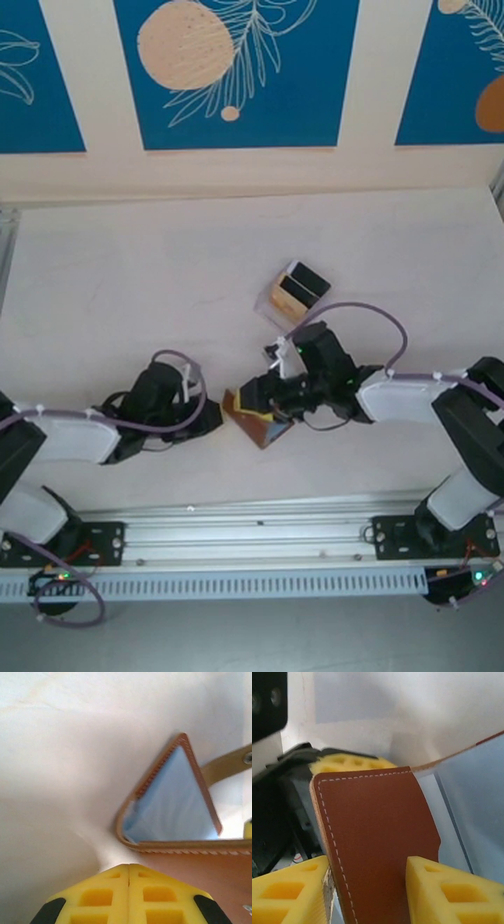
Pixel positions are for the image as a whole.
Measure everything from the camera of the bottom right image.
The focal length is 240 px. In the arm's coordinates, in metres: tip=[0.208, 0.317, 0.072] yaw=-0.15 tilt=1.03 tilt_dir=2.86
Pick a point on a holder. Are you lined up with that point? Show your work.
Holder: pixel (369, 812)
Spot straight below the gripper: (387, 860)
Offset right in the picture ~ -0.013 m
Offset up in the picture ~ 0.016 m
Picture right, in the arm's axes = (cos(yaw), sin(yaw)) = (cos(-0.15), sin(-0.15)) = (0.989, -0.149)
Picture up, in the arm's axes = (-sin(yaw), cos(yaw)) = (0.149, 0.989)
Move = offset right * picture right + offset up * picture up = -0.013 * (0.989, -0.149) + 0.016 * (0.149, 0.989) = (-0.010, 0.018) m
New position = tip + move = (0.208, 0.317) + (-0.010, 0.018) = (0.198, 0.335) m
Distance to move = sqrt((-0.010)**2 + 0.018**2) = 0.021 m
Lined up (within 0.02 m)? 0.021 >= 0.02, so no
